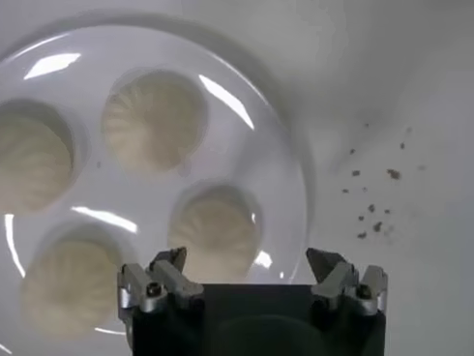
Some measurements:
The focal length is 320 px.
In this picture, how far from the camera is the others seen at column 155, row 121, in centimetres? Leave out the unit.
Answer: 27.1
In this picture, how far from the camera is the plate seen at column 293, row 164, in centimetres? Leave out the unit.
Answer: 28.6
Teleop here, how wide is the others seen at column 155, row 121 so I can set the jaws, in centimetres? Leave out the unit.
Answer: 9.1
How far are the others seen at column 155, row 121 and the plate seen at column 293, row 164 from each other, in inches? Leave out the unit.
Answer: 5.0
